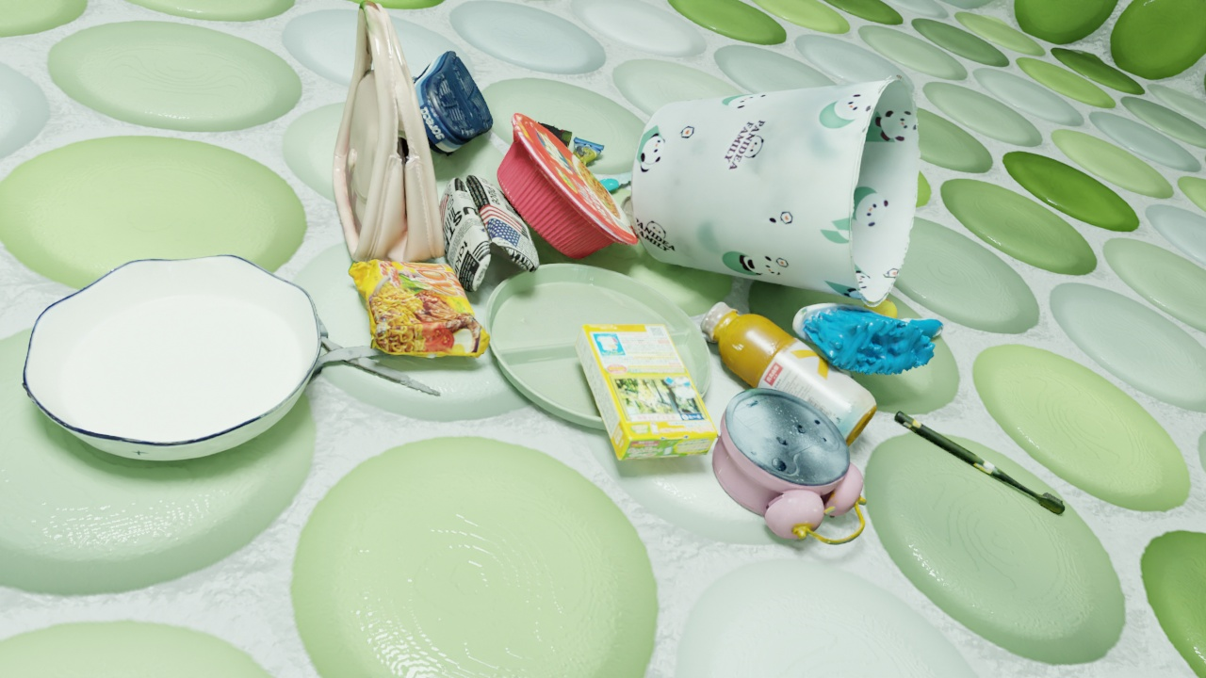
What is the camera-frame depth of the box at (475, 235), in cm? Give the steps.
Opposite edges: (449, 182), (483, 279)
Real size across the line of sight ≈ 10.7 cm
Size in pixels = sqrt((483 - 449)^2 + (279 - 182)^2) = 103 px
Focal length ≈ 860 px
Distance = focal length * real size / size in pixels = 860 * 10.7 / 103 = 89.3 cm
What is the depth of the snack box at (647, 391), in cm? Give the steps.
Opposite edges: (619, 324), (672, 456)
Real size across the line of sight ≈ 12.7 cm
Size in pixels = sqrt((672 - 619)^2 + (456 - 324)^2) = 142 px
Distance = focal length * real size / size in pixels = 860 * 12.7 / 142 = 76.9 cm
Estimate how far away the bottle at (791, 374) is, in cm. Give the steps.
Opposite edges: (703, 315), (867, 424)
Real size across the line of sight ≈ 19.6 cm
Size in pixels = sqrt((867 - 703)^2 + (424 - 315)^2) = 197 px
Distance = focal length * real size / size in pixels = 860 * 19.6 / 197 = 85.6 cm
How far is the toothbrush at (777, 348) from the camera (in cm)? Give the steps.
Opposite edges: (704, 319), (851, 380)
Real size across the line of sight ≈ 17.2 cm
Size in pixels = sqrt((851 - 704)^2 + (380 - 319)^2) = 159 px
Distance = focal length * real size / size in pixels = 860 * 17.2 / 159 = 93.0 cm
